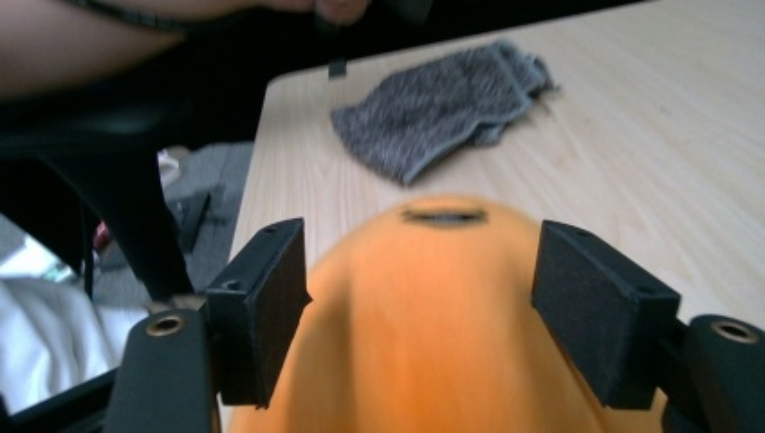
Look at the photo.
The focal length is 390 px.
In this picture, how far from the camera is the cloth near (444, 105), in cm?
31.5
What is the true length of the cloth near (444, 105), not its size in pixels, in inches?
6.9
